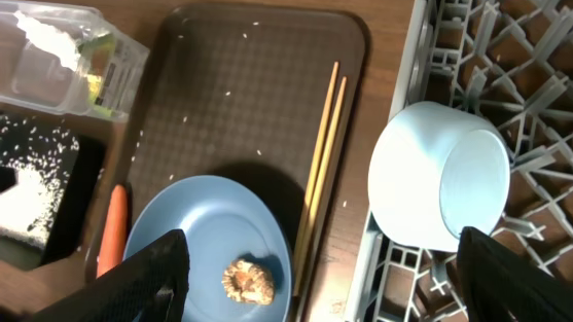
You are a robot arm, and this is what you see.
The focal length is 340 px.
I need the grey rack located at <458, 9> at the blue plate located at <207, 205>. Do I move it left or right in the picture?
left
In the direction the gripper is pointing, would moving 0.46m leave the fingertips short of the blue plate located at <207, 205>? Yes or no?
no
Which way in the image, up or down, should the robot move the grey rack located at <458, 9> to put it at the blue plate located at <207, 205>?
down
